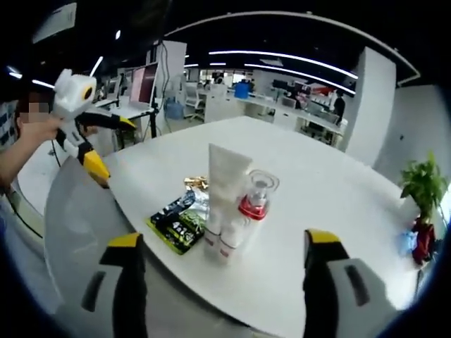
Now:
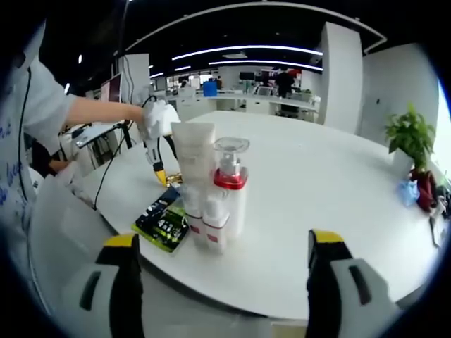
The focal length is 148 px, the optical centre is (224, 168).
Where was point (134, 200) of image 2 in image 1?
[152, 194]
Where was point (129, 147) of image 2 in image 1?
[153, 136]
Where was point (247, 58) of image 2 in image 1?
[283, 66]
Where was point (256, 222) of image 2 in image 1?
[264, 242]
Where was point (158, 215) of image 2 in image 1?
[174, 216]
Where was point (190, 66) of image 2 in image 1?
[226, 63]
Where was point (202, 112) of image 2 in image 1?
[231, 114]
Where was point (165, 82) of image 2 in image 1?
[199, 74]
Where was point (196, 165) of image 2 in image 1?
[225, 189]
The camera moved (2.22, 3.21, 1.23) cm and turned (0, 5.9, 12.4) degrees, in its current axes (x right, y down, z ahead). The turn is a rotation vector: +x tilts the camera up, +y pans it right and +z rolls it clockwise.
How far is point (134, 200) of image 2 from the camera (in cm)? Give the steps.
Same point in image 1: (152, 194)
Lens distortion: too large to triangulate
Depth: about 30.9 cm
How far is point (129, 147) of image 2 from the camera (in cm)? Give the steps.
Same point in image 1: (153, 136)
Lens distortion: too large to triangulate
Depth: about 76.5 cm
